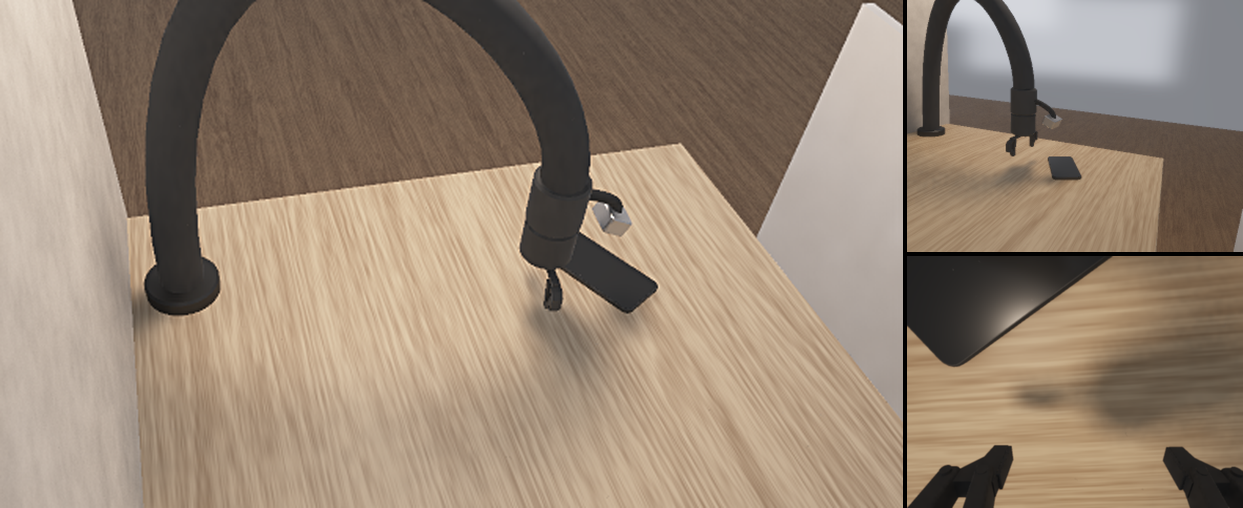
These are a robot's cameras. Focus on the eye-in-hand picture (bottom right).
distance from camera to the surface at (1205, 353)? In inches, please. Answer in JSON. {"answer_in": 4.8}
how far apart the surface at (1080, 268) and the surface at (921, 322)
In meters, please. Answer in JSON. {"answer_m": 0.094}
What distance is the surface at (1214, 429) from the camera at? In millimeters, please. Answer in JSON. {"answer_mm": 145}
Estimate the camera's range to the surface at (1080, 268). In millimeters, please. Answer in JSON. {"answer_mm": 98}
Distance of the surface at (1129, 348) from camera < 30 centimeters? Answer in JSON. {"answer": true}
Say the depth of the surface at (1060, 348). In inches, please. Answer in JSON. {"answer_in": 4.9}
